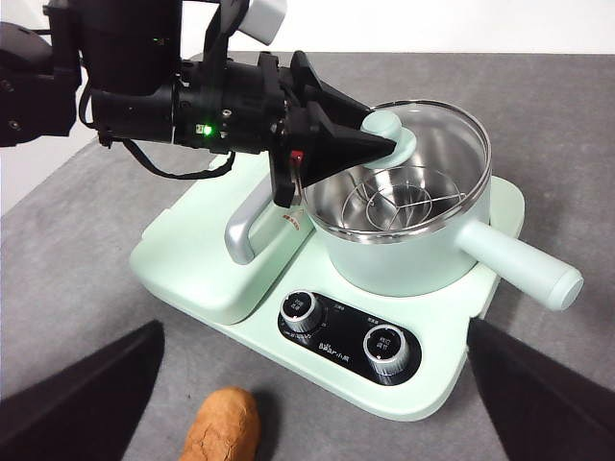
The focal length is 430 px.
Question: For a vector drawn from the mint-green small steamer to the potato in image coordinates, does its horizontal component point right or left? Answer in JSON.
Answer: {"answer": "left"}

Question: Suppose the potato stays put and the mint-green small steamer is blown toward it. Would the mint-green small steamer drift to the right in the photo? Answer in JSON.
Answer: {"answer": "no"}

